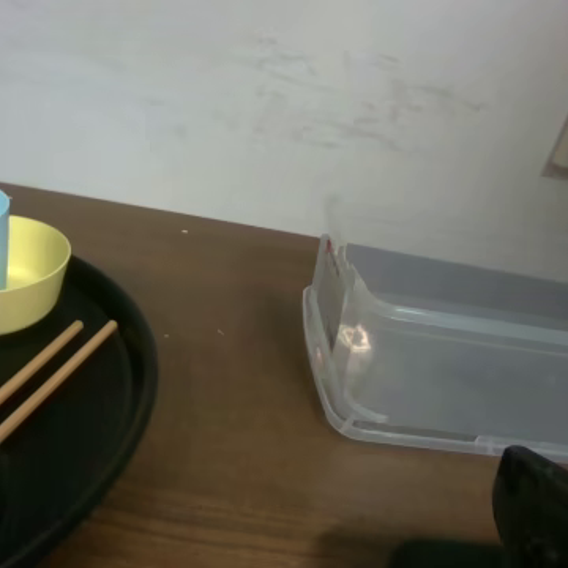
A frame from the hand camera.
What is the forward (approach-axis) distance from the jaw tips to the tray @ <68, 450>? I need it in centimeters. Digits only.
15

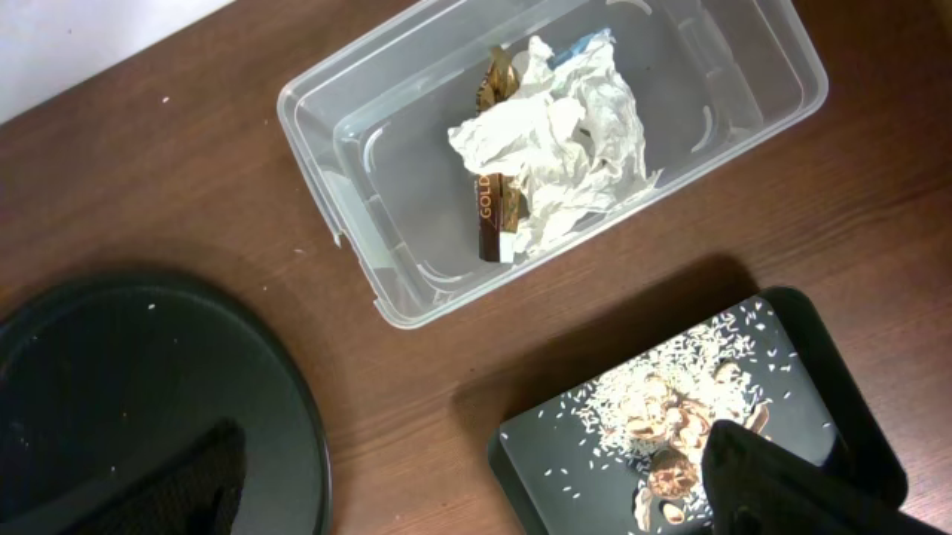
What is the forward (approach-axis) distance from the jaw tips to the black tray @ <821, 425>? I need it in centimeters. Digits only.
23

